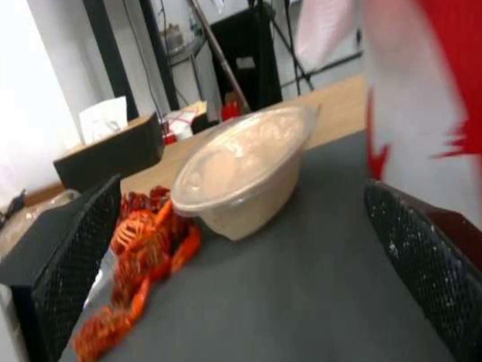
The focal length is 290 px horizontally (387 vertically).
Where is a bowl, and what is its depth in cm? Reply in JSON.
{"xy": [240, 154], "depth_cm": 41.2}
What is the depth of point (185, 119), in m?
1.299
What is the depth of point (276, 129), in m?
0.407
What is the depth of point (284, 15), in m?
2.359
